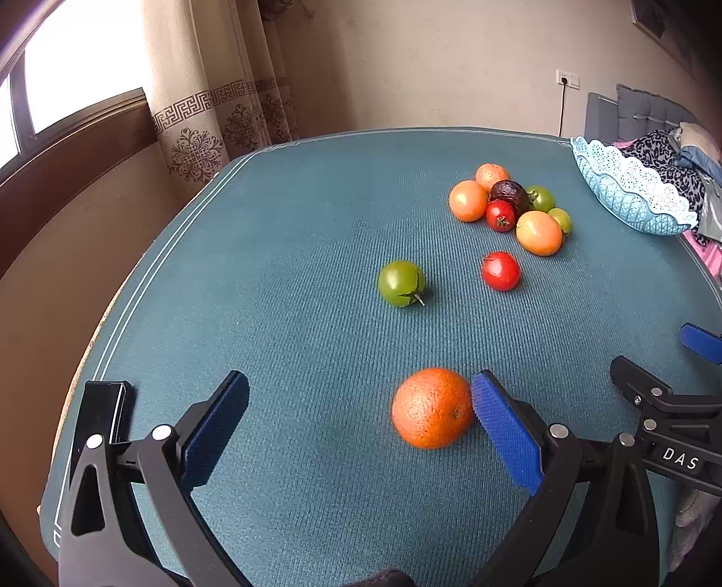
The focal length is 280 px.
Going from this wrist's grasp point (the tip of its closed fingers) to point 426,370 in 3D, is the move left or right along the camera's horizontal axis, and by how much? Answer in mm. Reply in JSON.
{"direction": "right", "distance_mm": 31}

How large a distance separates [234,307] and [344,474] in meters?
0.146

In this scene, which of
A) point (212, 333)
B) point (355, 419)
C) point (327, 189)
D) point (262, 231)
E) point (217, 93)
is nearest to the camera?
point (355, 419)

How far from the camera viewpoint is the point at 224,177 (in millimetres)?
401

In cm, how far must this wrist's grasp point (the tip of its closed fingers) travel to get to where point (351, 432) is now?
3.6

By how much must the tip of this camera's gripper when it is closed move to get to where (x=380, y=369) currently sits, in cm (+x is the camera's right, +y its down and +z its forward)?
(1.3, 0.7, 2.5)

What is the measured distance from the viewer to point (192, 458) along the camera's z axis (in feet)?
0.198

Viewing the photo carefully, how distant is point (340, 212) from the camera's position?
27.0 centimetres

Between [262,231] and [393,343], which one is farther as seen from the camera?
[262,231]

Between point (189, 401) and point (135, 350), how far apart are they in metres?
0.094

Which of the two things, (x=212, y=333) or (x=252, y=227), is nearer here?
(x=212, y=333)

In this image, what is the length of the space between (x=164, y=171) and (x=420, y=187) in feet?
1.952

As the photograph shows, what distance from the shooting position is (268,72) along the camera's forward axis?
75.6 cm

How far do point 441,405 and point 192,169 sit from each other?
679mm

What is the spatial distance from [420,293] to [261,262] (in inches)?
5.58

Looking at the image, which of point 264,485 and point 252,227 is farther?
point 252,227

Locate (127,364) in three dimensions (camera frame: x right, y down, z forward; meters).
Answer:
(-0.201, 0.058, 0.174)

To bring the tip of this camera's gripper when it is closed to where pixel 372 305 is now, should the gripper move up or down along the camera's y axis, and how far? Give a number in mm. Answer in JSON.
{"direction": "up", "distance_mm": 29}

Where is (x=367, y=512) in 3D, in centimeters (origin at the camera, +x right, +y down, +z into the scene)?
(0.5, 10.2, 10.3)

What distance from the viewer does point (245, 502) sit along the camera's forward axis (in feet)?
0.355

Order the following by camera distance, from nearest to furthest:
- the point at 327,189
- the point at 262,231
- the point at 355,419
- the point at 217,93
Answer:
the point at 355,419, the point at 262,231, the point at 327,189, the point at 217,93

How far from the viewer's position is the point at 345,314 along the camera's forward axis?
18.5 centimetres

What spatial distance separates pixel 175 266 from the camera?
0.830ft

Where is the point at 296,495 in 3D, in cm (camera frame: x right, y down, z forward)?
(-3.1, 10.0, 11.1)

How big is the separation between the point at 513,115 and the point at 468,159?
1.296m

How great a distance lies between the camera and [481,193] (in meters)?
0.219

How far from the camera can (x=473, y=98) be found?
1077 mm
